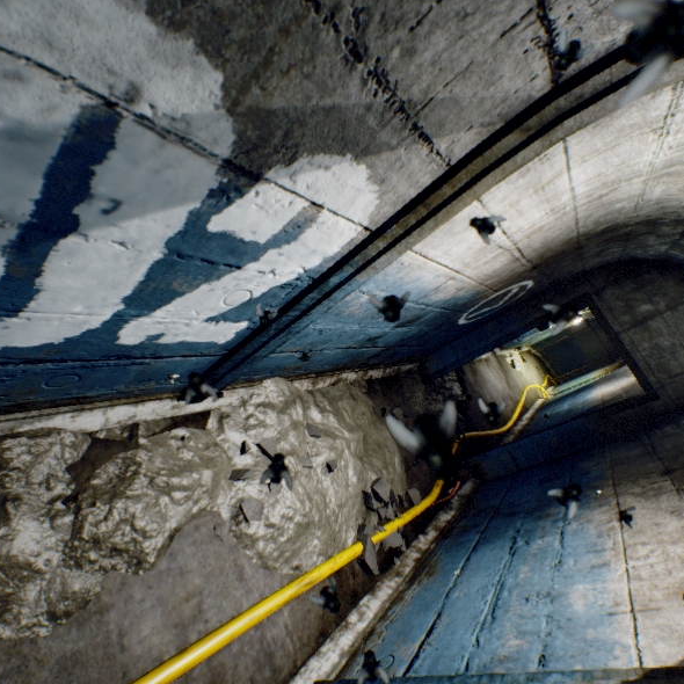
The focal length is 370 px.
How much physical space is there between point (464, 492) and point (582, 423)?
1481 millimetres

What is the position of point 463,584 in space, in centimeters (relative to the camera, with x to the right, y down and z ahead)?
(75, 150, 227)

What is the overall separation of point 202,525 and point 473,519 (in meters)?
2.47

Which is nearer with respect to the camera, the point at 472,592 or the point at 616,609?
the point at 616,609

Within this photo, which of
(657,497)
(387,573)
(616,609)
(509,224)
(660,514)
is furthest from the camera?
(387,573)

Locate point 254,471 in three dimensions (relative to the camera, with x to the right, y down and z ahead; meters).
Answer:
(-0.54, 0.80, 2.29)

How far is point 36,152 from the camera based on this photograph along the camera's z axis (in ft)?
2.15

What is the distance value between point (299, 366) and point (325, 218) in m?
1.64

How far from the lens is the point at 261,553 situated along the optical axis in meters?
2.12

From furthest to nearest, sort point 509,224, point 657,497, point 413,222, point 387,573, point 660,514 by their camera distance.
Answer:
1. point 387,573
2. point 657,497
3. point 660,514
4. point 509,224
5. point 413,222

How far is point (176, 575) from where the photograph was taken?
177 centimetres

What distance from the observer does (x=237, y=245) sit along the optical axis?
1125 mm

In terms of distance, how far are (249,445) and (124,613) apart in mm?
978

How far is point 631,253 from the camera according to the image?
354cm

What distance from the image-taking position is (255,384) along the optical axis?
8.39 ft

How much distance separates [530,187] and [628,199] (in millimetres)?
984

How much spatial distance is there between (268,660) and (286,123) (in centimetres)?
239

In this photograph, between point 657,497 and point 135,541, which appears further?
point 657,497

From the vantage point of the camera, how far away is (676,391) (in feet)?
11.8

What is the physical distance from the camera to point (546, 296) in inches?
166

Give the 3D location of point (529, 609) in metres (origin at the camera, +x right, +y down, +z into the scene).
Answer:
(0.90, 1.28, 1.75)

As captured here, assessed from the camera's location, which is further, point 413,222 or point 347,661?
point 347,661

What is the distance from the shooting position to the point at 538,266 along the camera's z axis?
2999 millimetres
